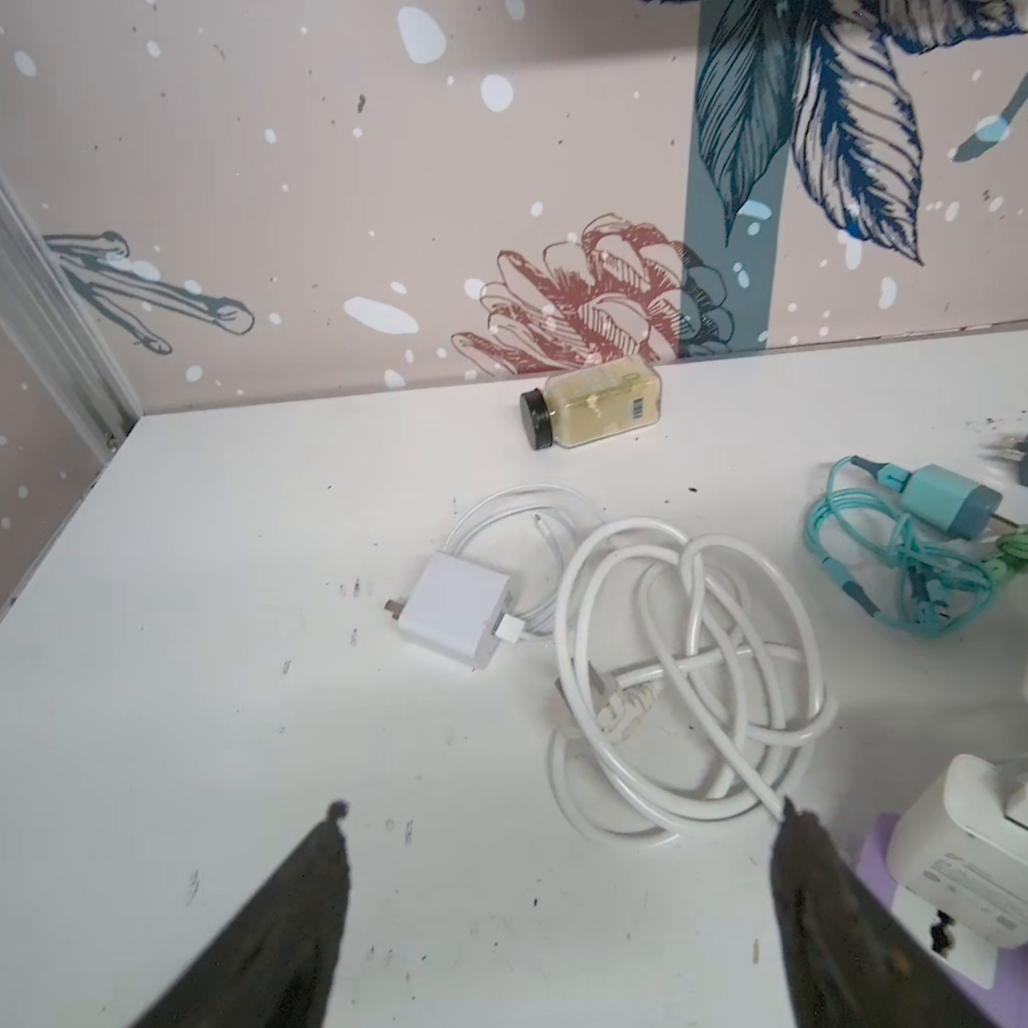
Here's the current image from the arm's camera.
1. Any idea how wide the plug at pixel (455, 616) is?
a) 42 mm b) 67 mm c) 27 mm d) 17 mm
b
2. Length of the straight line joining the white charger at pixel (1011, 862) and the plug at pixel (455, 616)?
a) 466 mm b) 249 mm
b
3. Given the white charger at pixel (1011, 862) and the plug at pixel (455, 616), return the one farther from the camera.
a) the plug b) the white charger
a
